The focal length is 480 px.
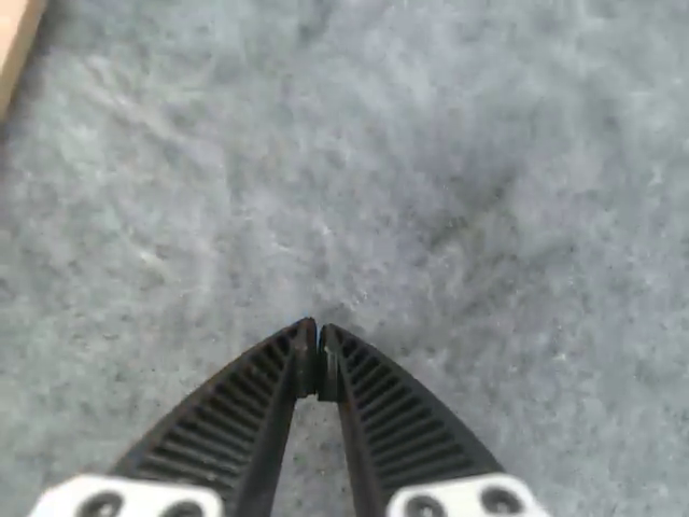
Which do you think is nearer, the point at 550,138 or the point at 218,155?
the point at 218,155

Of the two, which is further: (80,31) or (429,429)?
(80,31)

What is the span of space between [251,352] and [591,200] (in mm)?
130

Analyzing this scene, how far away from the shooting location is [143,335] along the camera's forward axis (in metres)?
0.128

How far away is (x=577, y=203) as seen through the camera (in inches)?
6.66

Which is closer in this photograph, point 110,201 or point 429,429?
point 429,429

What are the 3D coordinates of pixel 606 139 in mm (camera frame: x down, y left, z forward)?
(-43, -90, 174)

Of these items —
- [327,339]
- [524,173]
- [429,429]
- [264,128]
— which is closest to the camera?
[429,429]

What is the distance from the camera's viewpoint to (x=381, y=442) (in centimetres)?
8.8

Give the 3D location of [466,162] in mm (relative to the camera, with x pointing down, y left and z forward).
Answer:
(-31, -36, 158)

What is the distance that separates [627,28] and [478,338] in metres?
0.129

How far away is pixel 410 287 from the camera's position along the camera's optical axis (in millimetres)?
150

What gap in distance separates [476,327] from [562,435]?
4.8cm

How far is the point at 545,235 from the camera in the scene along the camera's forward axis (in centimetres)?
16.5

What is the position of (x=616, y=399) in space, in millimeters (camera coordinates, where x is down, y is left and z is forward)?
(48, -90, 169)

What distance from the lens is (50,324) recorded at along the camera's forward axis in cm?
12.3

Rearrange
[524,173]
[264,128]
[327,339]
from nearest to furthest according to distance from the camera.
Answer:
1. [327,339]
2. [264,128]
3. [524,173]

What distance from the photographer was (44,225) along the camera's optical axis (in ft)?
0.406

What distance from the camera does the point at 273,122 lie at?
141mm

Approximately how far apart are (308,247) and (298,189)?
0.057 ft

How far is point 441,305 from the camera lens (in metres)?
0.152

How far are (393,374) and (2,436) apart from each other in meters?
0.097

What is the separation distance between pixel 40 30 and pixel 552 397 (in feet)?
0.609
